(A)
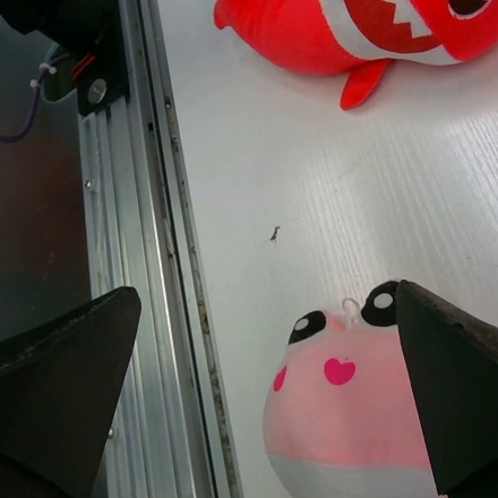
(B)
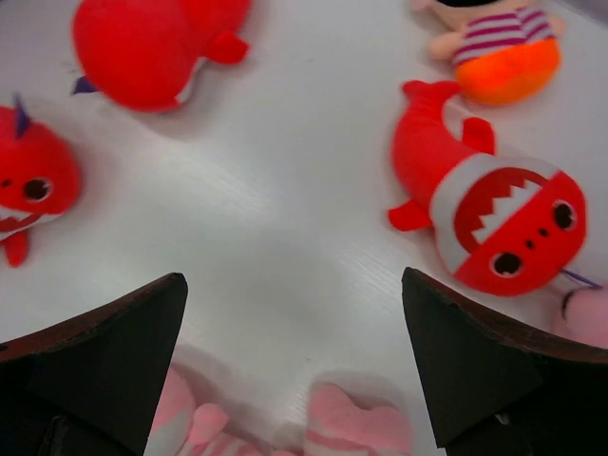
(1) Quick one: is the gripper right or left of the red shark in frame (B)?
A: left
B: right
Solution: A
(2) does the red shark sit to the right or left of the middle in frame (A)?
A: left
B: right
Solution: B
